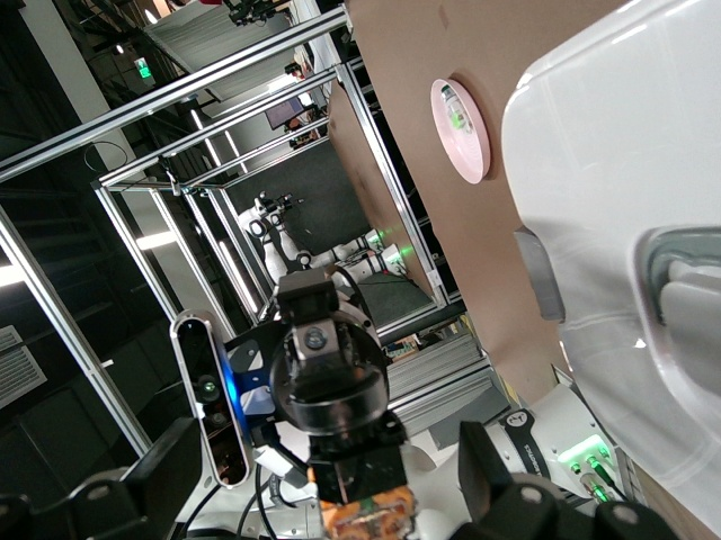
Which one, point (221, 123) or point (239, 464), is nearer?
point (239, 464)

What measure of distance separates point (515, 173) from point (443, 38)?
20.23 inches

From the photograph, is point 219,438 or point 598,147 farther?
point 219,438

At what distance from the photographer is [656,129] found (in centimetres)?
13.9

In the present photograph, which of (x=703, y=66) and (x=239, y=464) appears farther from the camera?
(x=239, y=464)

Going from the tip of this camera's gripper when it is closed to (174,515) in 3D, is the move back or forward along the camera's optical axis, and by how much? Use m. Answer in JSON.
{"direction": "back", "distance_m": 0.037}

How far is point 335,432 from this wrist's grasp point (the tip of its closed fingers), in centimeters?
1.1

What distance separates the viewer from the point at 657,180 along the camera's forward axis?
0.15 m

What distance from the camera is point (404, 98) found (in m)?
1.03

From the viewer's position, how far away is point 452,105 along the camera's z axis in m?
0.68

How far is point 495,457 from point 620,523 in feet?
0.11

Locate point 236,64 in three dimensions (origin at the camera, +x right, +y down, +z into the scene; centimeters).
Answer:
(-35.7, -58.3, 121.6)

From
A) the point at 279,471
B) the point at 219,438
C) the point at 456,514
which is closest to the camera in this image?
the point at 219,438

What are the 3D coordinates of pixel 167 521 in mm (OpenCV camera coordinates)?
(-56, 71, 122)

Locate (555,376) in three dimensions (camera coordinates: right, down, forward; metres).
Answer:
(0.385, 0.209, 0.866)

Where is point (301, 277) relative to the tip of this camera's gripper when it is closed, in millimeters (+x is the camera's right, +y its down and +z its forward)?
(-19, -57, 50)

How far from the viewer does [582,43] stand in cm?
16.3

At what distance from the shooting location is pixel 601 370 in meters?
0.25

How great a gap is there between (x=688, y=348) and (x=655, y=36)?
0.12 m

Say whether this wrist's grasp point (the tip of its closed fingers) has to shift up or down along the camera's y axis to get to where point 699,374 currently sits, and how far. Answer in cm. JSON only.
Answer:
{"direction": "up", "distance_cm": 1.9}

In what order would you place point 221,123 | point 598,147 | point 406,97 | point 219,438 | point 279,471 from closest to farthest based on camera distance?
point 598,147 → point 219,438 → point 279,471 → point 406,97 → point 221,123

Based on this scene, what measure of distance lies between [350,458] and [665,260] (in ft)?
0.47

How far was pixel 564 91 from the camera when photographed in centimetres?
17.6

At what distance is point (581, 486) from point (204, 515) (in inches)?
23.92

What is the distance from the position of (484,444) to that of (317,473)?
8.1 centimetres

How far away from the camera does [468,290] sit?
4.314ft

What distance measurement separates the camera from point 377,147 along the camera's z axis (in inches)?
78.97
